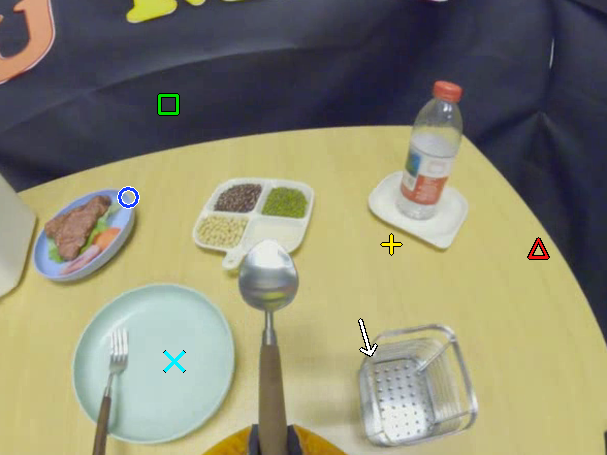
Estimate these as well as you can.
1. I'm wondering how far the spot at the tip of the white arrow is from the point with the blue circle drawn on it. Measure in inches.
19.0
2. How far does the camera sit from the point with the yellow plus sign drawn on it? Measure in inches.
17.6
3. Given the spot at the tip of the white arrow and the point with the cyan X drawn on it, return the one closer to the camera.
spot at the tip of the white arrow
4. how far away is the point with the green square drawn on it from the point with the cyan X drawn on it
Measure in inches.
27.0
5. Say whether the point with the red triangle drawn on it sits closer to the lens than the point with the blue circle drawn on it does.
Yes
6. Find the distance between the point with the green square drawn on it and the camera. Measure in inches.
28.4
